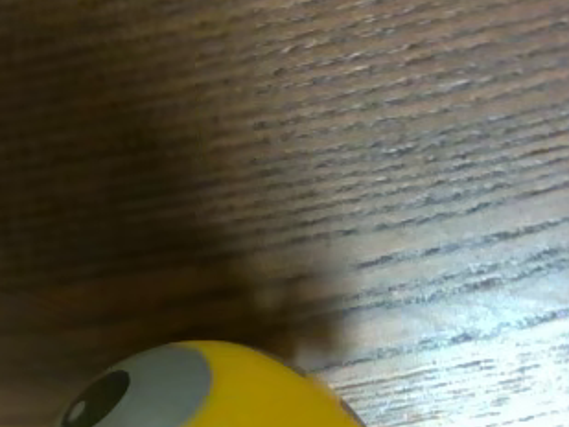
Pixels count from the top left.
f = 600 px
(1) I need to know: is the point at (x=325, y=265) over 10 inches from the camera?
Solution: no
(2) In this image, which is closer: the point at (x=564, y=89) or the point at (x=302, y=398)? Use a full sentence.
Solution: Of the point at (x=564, y=89) and the point at (x=302, y=398), nearest the camera position is the point at (x=302, y=398).
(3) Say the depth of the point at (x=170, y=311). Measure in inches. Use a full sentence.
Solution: The range from the camera to the point at (x=170, y=311) is 4.3 inches.
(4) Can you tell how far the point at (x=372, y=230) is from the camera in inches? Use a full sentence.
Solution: From the lens, the point at (x=372, y=230) is about 4.4 inches away.
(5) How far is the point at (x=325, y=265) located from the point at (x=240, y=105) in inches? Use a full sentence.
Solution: The point at (x=240, y=105) lies at a distance from the point at (x=325, y=265) of about 1.3 inches.
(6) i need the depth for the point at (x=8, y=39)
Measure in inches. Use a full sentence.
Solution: From where the picture was taken, the point at (x=8, y=39) is about 3.6 inches away.
